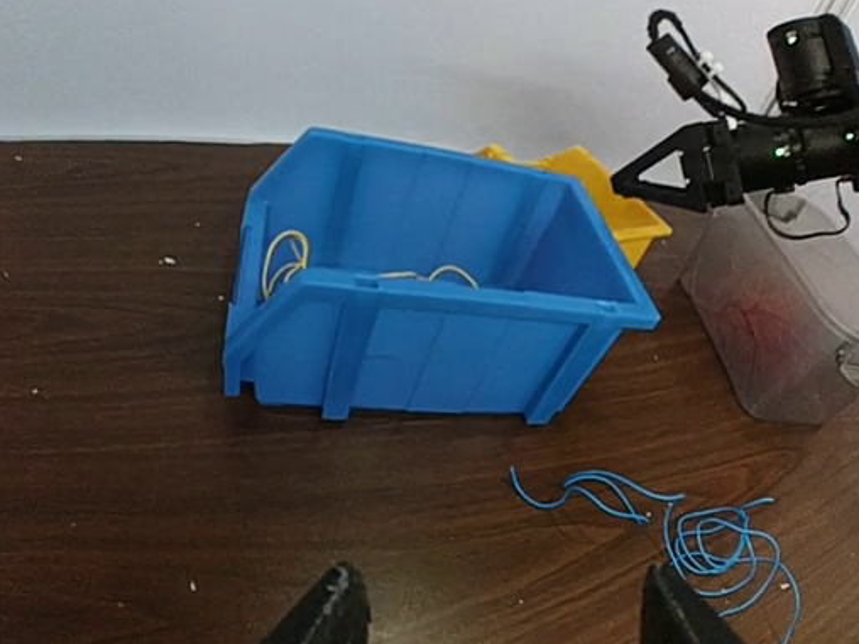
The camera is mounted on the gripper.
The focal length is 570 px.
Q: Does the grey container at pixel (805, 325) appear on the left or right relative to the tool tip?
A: Right
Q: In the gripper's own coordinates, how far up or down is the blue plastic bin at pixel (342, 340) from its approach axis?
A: 4.9 cm down
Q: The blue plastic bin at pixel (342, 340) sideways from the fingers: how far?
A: 8.2 cm to the left
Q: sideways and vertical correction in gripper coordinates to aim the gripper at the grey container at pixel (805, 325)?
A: 23.7 cm to the right, 9.7 cm down
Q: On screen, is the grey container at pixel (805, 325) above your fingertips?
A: Yes
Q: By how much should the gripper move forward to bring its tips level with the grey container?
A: 29.8 cm
